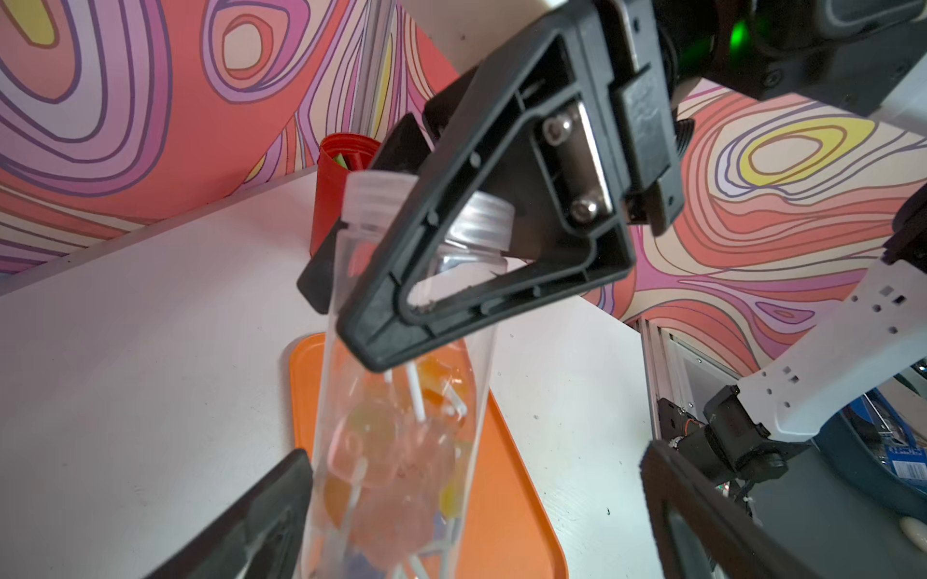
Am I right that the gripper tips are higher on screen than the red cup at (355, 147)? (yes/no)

no

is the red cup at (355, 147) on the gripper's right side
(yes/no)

no

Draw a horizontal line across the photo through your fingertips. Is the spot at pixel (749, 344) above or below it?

above

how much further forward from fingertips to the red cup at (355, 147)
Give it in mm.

406 mm

